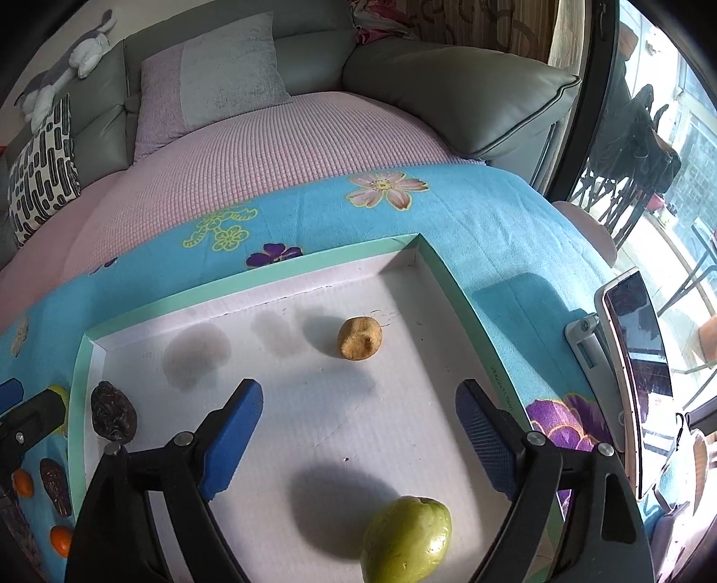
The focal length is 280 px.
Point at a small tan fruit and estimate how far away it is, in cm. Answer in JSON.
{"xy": [359, 337], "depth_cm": 15.2}
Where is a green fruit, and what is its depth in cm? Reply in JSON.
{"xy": [406, 541], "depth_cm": 7.8}
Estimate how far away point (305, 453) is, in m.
0.133
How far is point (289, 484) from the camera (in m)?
0.123
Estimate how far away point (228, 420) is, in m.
0.082
